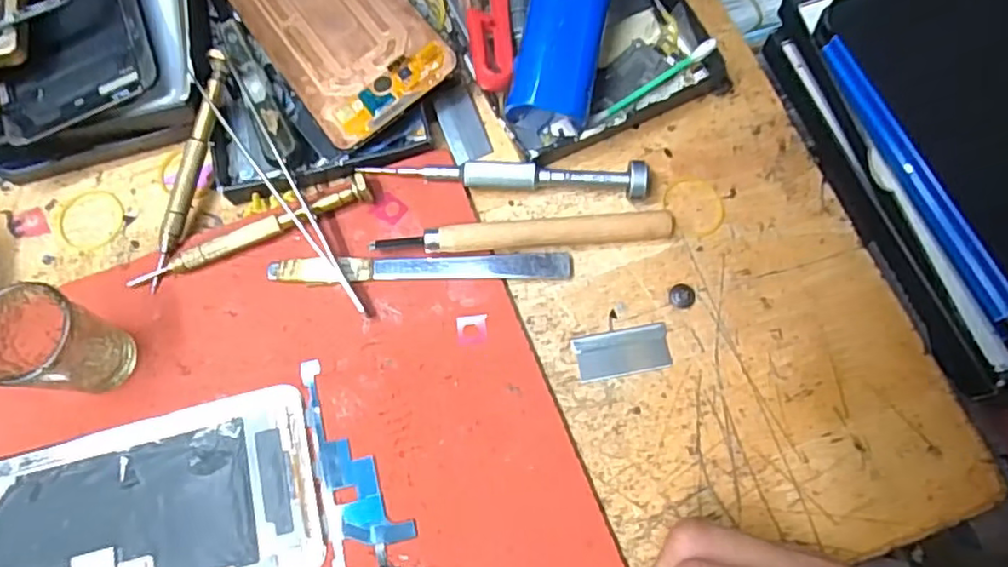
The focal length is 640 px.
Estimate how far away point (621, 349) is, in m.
0.264
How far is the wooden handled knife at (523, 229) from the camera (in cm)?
27.4
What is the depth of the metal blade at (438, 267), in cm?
27.4
